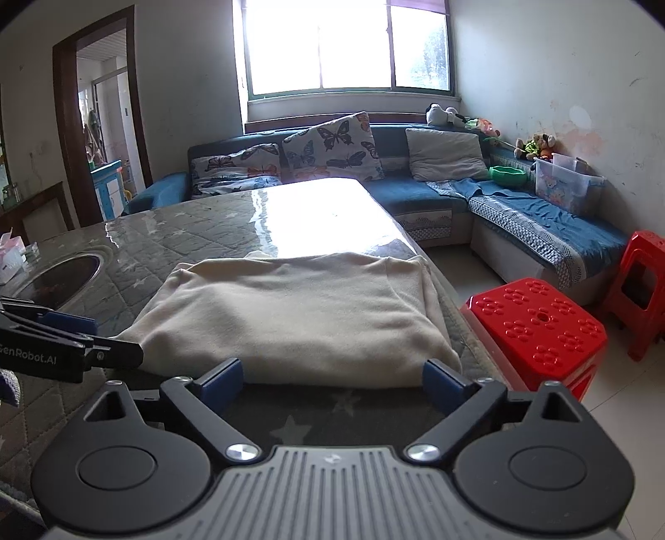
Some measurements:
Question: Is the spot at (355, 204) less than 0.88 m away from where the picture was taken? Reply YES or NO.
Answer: YES

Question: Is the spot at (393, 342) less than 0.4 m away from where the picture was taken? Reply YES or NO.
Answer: YES

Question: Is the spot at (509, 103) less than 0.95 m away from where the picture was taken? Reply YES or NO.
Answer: NO

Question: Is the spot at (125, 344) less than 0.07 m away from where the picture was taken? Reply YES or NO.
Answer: NO

